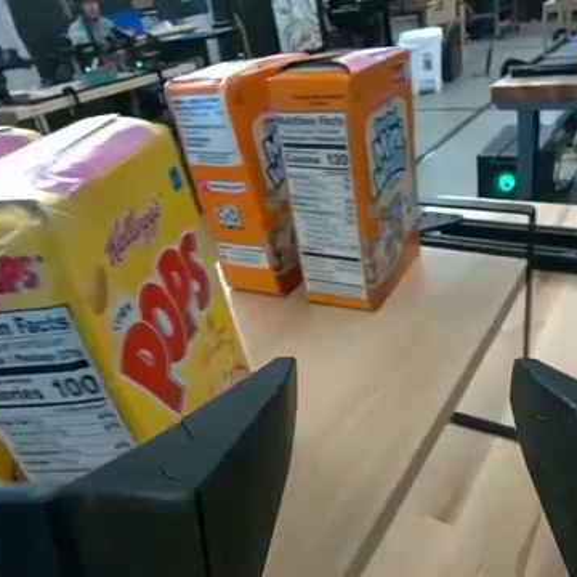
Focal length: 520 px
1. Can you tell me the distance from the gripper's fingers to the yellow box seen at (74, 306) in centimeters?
7.8 centimeters
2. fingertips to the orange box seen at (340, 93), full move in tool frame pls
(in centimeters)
left: 2.1 centimeters / up: 6.0 centimeters / forward: 13.8 centimeters
